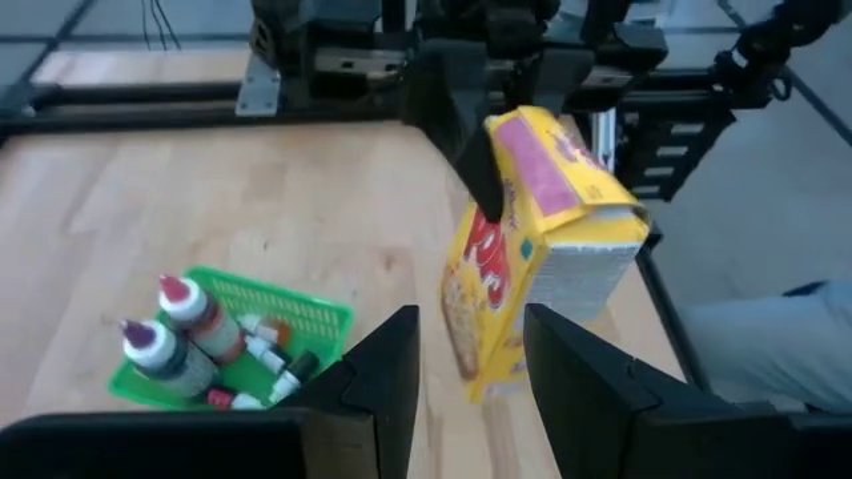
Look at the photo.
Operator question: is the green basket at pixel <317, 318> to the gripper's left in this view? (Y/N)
Y.
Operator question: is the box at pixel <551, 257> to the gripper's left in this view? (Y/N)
N.
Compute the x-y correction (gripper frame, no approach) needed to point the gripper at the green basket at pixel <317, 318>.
You'd move 4.2 inches left and 5.1 inches down.
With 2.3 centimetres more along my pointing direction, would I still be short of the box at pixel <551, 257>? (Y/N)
Y.
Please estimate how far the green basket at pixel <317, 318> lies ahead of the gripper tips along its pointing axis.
Close to 8.8 inches.
